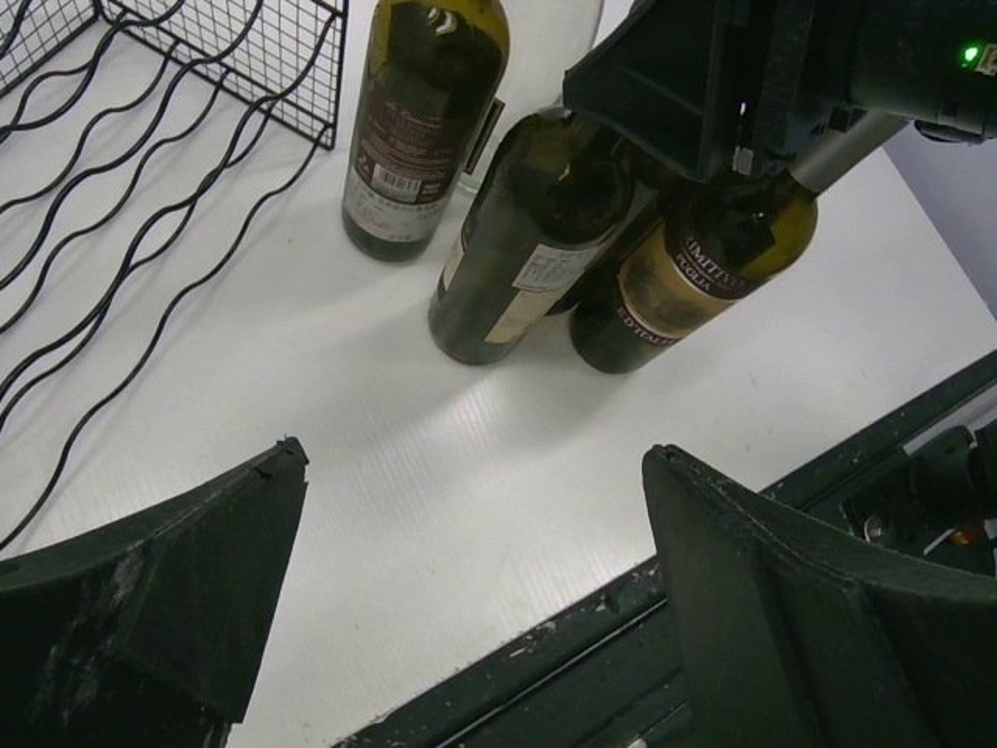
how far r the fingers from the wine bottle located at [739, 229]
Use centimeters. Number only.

25.6

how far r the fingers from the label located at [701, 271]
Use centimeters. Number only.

26.0

